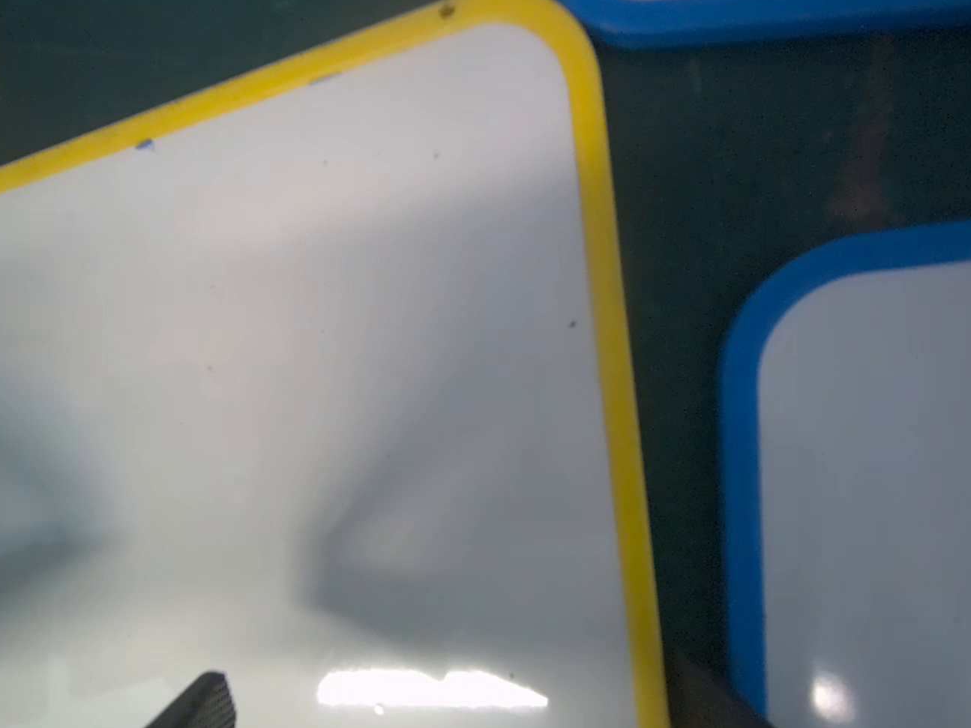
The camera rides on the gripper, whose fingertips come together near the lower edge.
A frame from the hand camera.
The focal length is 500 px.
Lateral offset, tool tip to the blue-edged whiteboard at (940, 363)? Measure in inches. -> right: 3.2
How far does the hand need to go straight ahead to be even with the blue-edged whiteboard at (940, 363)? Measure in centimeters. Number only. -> 1.5
